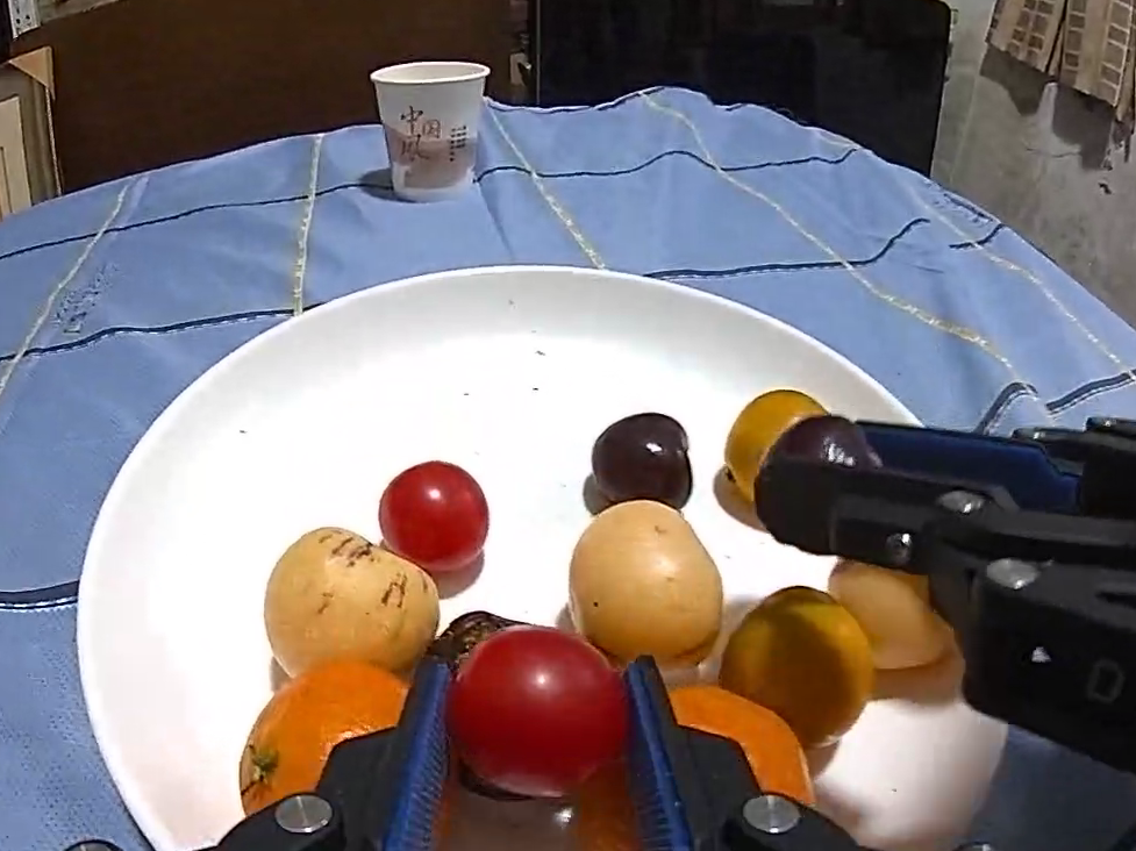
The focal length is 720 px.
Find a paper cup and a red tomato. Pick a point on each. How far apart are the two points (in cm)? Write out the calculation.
Paper cup: pixel (429, 102), depth ≈ 37.4 cm
Red tomato: pixel (533, 706), depth ≈ 10.5 cm
Gap in the image plane ≈ 27.6 cm
Depth gap = 37.4 − 10.5 = 26.9 cm
Distance = √(gap in the image plane² + depth gap²) = √(27.6² + 26.9²) = 38.5 cm
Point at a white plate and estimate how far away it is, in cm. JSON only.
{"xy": [487, 370], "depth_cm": 26.8}
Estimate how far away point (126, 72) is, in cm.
90.3
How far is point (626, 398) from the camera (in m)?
0.263
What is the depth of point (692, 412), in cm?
25.7
